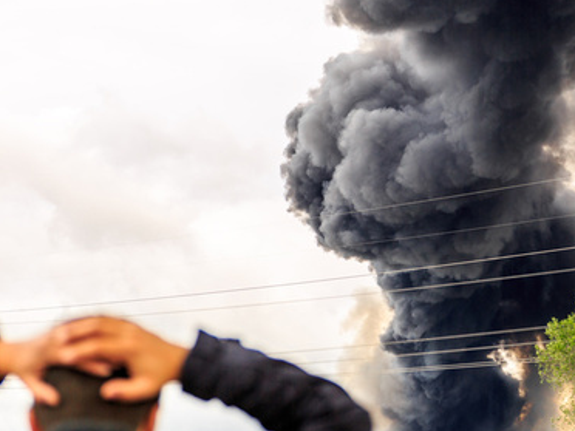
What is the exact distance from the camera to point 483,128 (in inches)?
2758

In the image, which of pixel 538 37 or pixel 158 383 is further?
pixel 538 37

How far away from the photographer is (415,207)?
71.2 m

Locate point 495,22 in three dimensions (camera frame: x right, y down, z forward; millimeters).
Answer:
(16547, -15405, 71070)

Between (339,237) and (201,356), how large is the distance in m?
71.9

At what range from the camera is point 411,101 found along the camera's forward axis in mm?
73482

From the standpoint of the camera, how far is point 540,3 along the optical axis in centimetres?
7231

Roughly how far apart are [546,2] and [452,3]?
363 inches

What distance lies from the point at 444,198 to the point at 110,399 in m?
70.3

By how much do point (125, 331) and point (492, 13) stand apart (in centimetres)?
7241

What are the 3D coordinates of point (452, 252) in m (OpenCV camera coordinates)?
(14.21, 3.20, 77.82)

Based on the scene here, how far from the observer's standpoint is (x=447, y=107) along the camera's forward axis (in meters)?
70.7

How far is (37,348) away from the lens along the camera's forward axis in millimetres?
2687

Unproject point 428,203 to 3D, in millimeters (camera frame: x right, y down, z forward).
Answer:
(11222, -983, 71555)

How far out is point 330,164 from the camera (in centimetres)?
7395

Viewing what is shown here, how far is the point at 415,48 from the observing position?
7235 centimetres

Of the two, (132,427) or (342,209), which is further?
(342,209)

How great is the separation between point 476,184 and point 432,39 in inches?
484

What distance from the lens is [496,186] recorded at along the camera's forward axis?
7407cm

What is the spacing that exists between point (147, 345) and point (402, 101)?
7208cm

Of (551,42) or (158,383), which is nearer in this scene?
(158,383)
